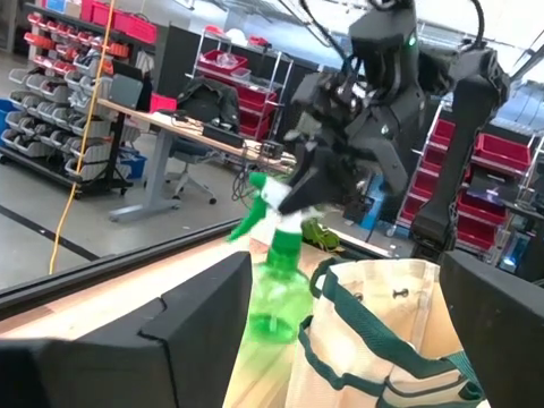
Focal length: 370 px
Query: How far must the arm move sideways so the gripper is aligned with the green spray bottle at pixel (274, 288)?
Result: left 5.3 cm
Query: If I'm looking through this camera, how far away is the green spray bottle at pixel (274, 288)?
Result: 37.1 cm
Query: In the gripper's camera frame: up or down to point at the green spray bottle at pixel (274, 288)?
Result: down
